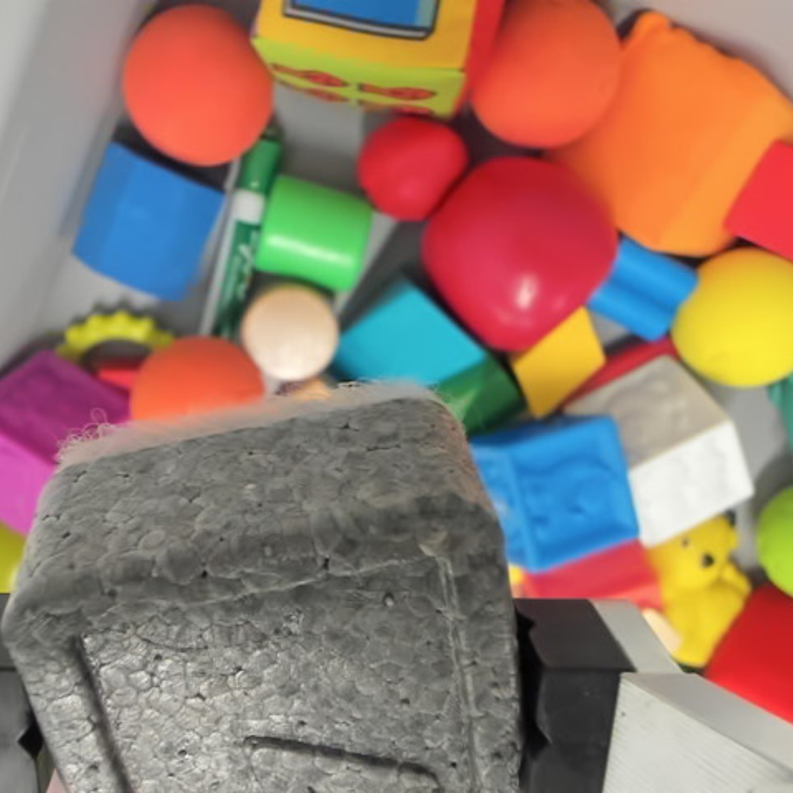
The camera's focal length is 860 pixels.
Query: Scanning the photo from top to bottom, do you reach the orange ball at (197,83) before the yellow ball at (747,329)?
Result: yes
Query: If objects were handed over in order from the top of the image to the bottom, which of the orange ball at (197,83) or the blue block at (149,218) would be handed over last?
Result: the blue block
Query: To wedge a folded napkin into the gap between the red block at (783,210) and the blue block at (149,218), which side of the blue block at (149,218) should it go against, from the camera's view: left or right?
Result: right
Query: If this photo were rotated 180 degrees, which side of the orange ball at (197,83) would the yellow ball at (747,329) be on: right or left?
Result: left
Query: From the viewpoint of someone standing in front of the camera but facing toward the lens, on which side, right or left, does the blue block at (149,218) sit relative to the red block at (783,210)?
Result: right
